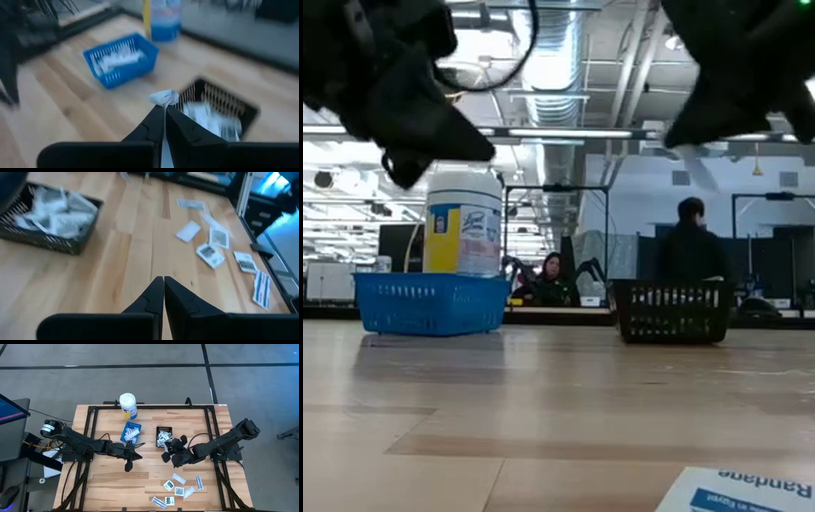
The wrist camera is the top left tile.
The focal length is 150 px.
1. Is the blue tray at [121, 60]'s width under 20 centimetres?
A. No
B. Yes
B
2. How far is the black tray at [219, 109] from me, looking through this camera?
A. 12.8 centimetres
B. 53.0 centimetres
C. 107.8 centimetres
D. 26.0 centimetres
D
